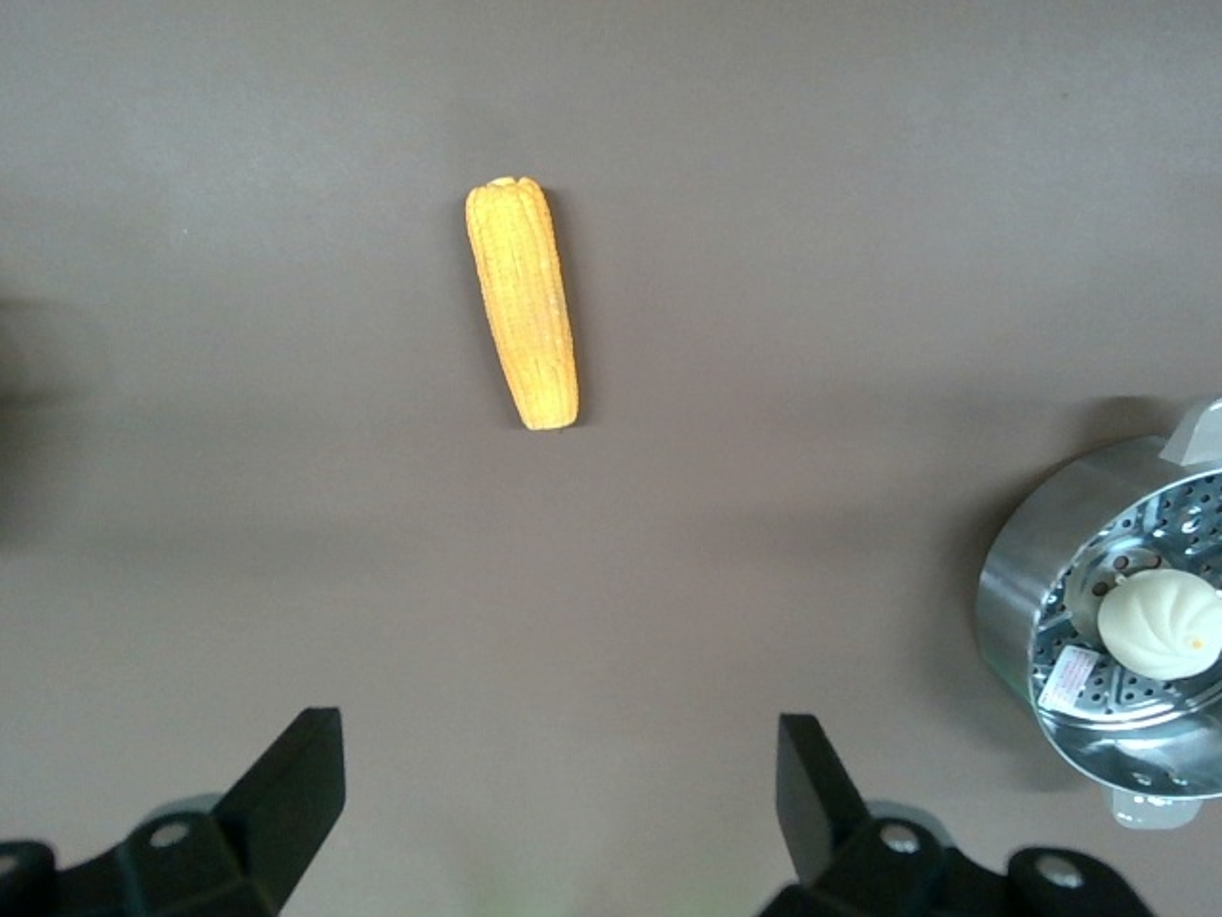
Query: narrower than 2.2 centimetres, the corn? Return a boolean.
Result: false
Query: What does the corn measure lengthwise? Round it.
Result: 15 centimetres
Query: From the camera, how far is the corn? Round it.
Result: 43 centimetres
